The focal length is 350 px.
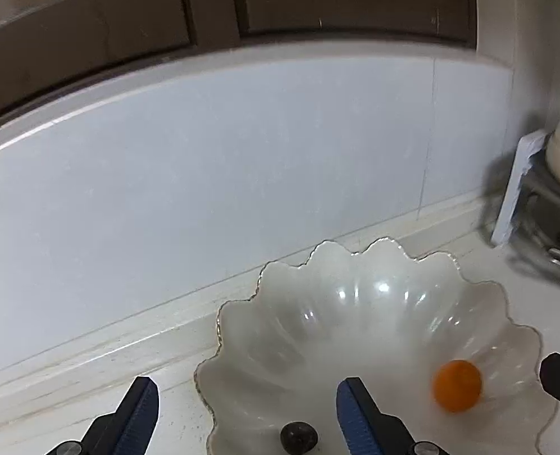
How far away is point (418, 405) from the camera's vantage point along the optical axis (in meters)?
0.25

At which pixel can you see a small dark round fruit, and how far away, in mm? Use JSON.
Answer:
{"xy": [299, 438], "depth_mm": 216}

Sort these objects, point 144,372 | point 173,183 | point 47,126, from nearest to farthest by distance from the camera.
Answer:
point 47,126 → point 173,183 → point 144,372

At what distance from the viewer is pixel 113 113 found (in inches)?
7.97

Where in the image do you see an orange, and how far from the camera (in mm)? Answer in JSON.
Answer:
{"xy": [458, 386], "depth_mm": 232}

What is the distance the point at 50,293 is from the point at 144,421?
207 millimetres

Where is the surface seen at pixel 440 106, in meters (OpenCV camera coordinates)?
(0.175, -0.139, 0.335)

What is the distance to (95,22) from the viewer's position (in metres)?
0.21

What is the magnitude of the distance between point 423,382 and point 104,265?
0.959 ft

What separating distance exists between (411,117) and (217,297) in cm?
26.4

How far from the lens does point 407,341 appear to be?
0.31 metres

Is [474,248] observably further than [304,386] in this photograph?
Yes

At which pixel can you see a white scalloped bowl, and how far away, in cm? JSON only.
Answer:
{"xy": [229, 318], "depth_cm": 27.1}

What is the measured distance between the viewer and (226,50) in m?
0.28

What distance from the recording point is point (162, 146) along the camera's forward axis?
0.757 feet

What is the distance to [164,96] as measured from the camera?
0.703 ft

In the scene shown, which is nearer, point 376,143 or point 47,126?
point 47,126

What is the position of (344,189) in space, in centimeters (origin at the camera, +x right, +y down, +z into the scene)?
(6.2, -3.8, 33.1)

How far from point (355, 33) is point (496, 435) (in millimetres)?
396

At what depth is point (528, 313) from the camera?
33.5cm
